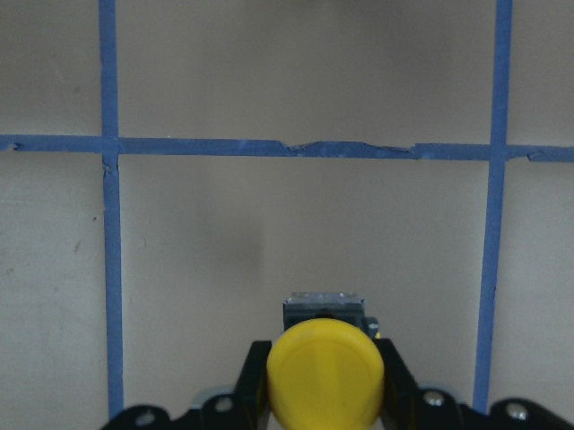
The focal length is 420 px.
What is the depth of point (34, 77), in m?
0.250
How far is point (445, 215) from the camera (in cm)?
26.4
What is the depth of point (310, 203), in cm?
26.2
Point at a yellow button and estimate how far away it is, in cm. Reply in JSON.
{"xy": [326, 369], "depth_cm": 13.8}
